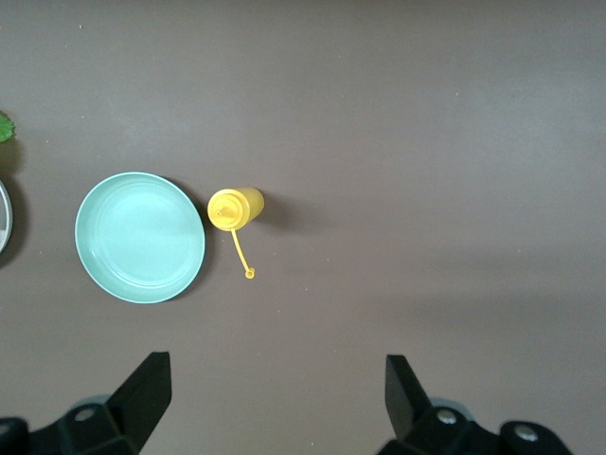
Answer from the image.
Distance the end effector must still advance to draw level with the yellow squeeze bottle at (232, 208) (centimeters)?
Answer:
24.5
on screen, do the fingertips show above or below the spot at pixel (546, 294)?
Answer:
below
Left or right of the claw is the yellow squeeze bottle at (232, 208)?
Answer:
left
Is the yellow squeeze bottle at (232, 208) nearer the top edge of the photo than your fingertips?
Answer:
yes
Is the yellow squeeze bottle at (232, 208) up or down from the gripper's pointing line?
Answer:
up
